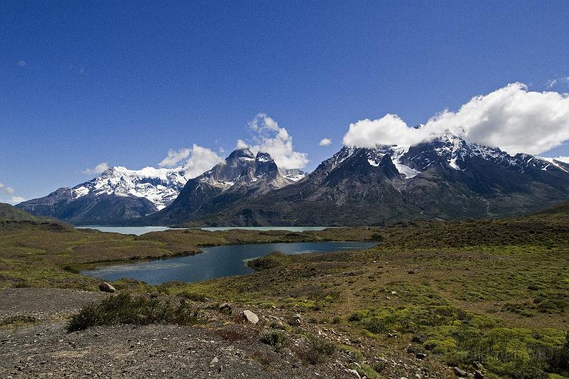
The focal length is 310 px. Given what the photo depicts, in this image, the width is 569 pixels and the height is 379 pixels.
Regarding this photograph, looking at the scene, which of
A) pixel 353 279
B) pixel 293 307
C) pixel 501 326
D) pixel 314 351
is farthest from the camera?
pixel 353 279

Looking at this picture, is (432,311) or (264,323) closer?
(264,323)

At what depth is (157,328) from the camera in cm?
1934

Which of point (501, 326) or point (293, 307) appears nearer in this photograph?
point (501, 326)

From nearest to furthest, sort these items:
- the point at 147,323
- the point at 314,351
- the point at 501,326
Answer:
the point at 314,351
the point at 147,323
the point at 501,326

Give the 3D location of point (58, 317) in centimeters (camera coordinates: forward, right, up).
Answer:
(2370, -1720, -975)

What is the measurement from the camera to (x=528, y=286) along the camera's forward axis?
3762 centimetres

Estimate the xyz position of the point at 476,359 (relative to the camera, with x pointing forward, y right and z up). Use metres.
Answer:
(18.09, 11.19, -9.89)

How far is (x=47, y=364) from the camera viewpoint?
1330 cm

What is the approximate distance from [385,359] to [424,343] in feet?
16.4

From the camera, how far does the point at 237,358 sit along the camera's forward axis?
14.9m

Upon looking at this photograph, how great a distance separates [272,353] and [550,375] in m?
14.8

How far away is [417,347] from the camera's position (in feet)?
67.5

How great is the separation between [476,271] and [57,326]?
5317cm

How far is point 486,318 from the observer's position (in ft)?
88.3

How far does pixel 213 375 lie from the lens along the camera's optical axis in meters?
13.1

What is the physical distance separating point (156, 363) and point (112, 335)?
212 inches

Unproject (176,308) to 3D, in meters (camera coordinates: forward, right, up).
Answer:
(24.27, -8.40, -9.32)

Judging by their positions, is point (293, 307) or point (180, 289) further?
point (180, 289)

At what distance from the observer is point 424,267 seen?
182 ft

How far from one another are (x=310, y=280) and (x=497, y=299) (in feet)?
87.0

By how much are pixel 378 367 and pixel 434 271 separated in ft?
132

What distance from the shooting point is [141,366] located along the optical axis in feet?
44.7
